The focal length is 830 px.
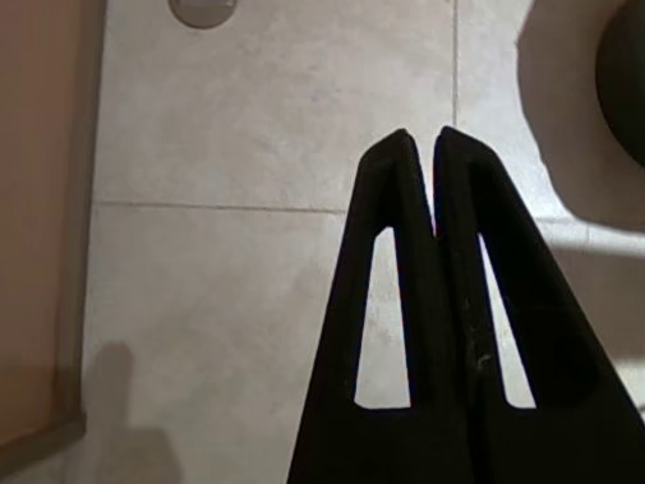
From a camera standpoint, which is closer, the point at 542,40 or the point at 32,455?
the point at 32,455

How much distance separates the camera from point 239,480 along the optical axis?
0.68 meters

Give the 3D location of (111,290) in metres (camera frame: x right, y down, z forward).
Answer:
(-0.173, 0.039, 0.693)

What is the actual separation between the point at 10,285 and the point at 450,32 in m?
0.42

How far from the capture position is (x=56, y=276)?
0.64 metres

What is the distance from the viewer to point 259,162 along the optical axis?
0.71 meters

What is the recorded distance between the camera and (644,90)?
62.5 centimetres

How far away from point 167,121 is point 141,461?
0.28 metres

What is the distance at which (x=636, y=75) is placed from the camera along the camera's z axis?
62.9 centimetres

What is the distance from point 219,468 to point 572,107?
42.5 cm

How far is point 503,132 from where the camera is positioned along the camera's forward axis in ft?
2.35

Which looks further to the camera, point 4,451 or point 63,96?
point 63,96

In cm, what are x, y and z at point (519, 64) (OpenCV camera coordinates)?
(17.2, -15.6, 71.9)

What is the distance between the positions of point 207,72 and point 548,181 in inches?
12.12

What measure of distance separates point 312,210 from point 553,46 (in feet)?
0.85

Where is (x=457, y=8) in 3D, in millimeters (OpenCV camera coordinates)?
(119, -207, 724)

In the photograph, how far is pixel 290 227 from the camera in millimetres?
701

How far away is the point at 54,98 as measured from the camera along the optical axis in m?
0.62

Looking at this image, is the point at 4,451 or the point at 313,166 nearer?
the point at 4,451

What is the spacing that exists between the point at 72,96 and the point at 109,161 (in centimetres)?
6.5

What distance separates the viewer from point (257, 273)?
697mm
